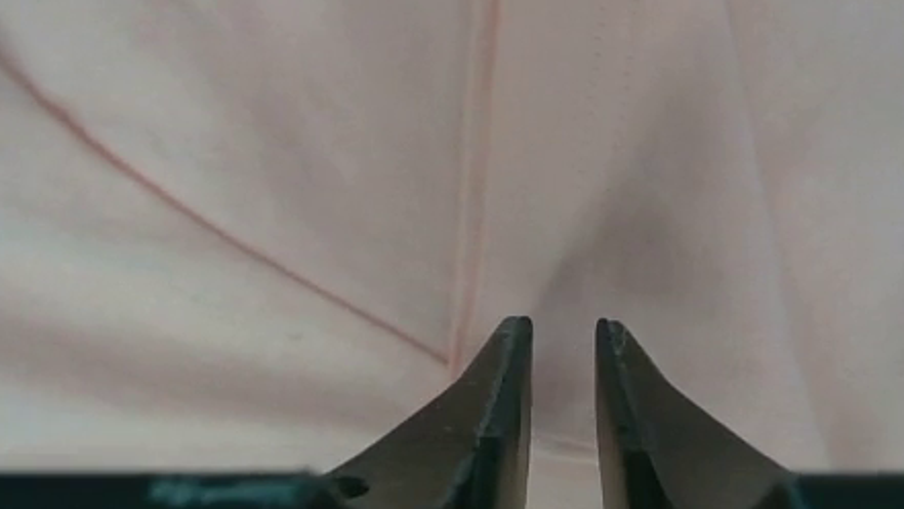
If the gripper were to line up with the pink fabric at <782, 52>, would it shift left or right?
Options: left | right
right
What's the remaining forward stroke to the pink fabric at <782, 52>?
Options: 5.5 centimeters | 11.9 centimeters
5.5 centimeters
